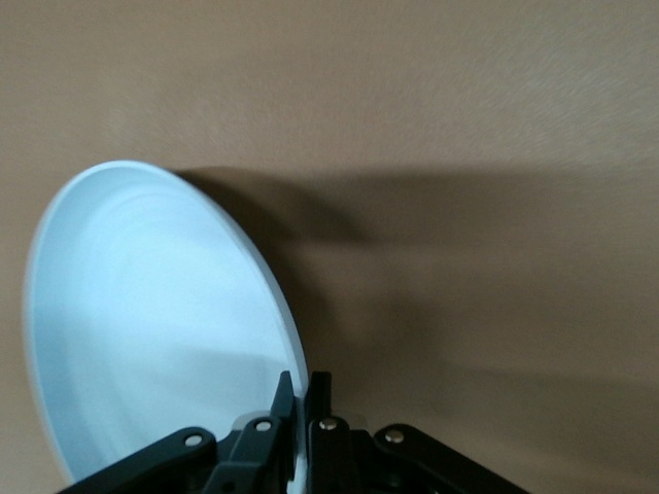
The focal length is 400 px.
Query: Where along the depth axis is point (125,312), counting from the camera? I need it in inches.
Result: It's about 8.3 inches away.
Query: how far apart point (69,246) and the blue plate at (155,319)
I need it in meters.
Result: It's about 0.057 meters.
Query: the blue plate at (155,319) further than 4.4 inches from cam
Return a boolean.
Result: true
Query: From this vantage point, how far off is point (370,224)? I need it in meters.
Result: That's 0.169 meters.
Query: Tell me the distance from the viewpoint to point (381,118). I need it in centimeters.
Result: Maybe 15.8 centimeters.
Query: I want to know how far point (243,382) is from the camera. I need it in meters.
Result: Somewhere near 0.188 meters.
